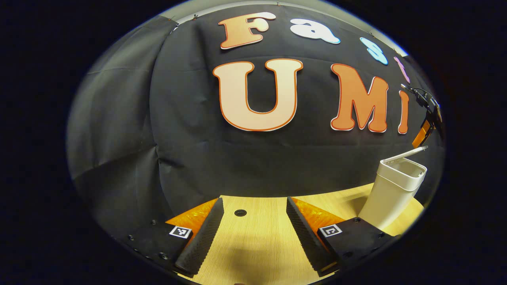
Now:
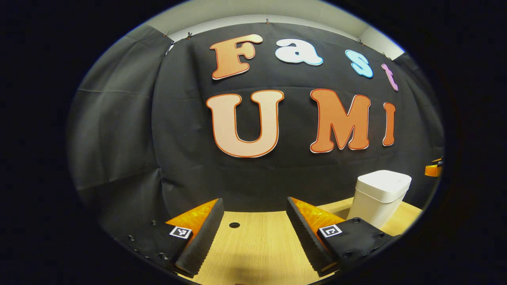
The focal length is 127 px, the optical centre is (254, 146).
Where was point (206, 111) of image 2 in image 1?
[212, 82]
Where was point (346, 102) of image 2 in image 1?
[366, 81]
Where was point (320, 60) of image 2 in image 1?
[337, 40]
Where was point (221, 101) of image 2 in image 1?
[230, 69]
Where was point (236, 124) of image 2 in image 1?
[247, 93]
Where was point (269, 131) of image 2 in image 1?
[286, 101]
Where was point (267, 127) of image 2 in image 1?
[284, 96]
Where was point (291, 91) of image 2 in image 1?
[310, 62]
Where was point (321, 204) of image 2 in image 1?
[335, 190]
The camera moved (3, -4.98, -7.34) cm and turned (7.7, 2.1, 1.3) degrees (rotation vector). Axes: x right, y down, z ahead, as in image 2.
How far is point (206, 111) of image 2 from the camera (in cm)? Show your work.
In image 1: (212, 82)
Lens distortion: too large to triangulate
Depth ≈ 52.3 cm
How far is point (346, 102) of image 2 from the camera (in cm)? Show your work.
In image 1: (366, 81)
Lens distortion: too large to triangulate
Depth ≈ 43.1 cm
